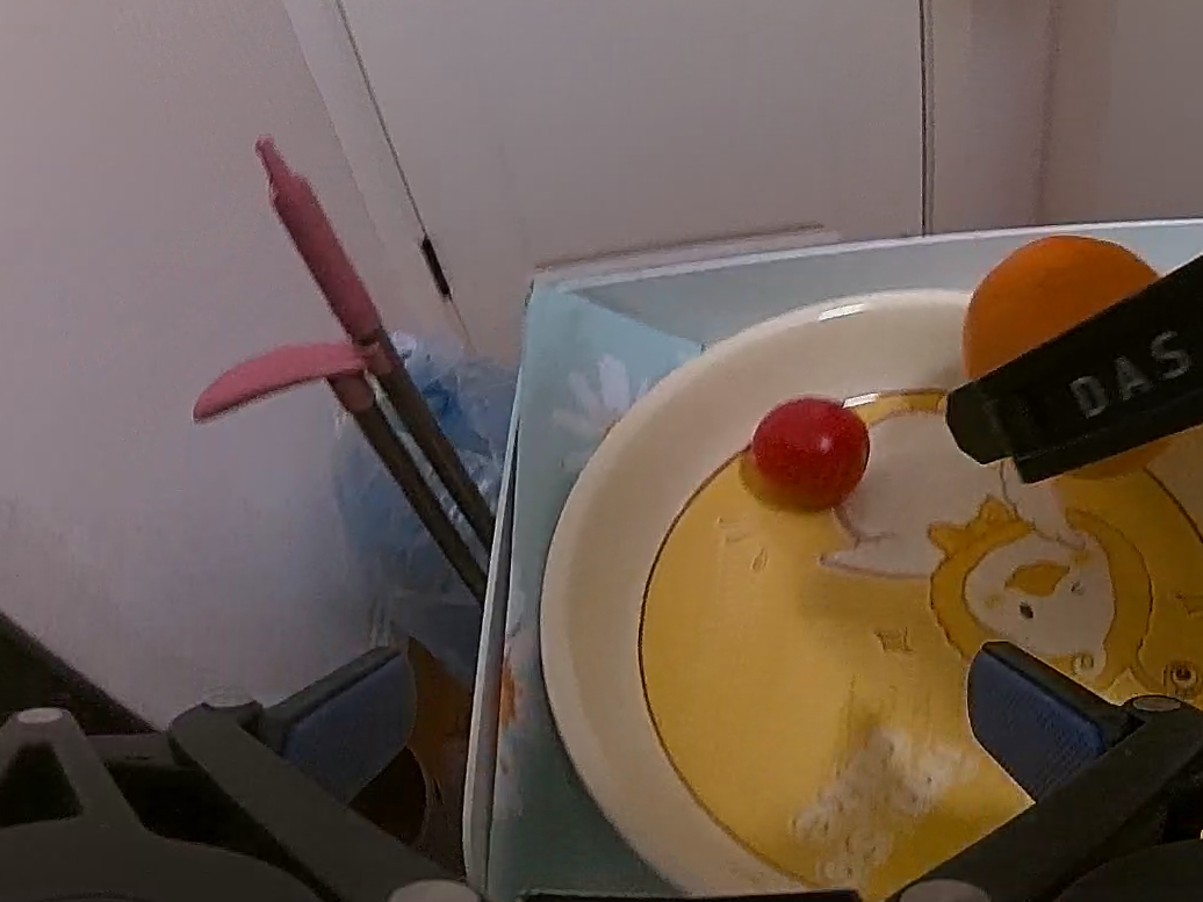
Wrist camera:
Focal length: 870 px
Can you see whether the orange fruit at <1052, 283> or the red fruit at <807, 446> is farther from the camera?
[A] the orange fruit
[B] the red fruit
B
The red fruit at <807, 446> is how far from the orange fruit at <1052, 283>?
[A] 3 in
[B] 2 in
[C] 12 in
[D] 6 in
A
